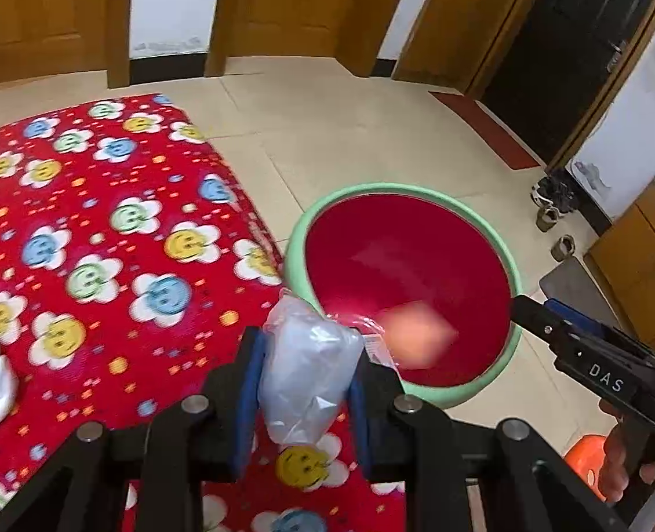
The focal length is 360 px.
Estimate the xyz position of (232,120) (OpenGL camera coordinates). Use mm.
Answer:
(-358, 554, -1244)

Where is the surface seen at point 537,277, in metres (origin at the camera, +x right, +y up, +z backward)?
(0.845, -0.058, -1.256)

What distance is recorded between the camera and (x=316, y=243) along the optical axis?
363 millimetres

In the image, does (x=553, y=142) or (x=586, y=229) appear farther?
(x=553, y=142)

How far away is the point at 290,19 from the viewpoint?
5.061 ft

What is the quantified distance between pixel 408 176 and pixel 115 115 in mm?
1222

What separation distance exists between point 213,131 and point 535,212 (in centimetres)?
153.9

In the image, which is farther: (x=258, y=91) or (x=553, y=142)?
(x=553, y=142)

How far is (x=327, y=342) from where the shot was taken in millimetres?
97

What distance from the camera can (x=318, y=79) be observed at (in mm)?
1659

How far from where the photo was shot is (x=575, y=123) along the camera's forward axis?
5.760 feet

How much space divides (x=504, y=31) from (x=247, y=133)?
197.0 cm

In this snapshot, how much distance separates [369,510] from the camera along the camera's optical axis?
0.165m

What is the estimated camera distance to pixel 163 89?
1.245 meters

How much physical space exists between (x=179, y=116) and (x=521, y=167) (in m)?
2.067

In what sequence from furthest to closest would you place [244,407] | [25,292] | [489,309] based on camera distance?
[489,309], [25,292], [244,407]

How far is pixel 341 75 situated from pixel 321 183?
0.983 meters

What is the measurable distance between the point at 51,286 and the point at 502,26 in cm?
271.0

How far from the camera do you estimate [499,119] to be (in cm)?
223.7

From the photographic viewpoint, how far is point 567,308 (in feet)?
0.783

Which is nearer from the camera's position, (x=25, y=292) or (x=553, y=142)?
(x=25, y=292)

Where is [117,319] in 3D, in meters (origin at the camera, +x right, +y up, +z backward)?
(-0.125, -0.033, -0.185)

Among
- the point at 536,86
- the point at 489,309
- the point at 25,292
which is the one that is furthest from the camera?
the point at 536,86
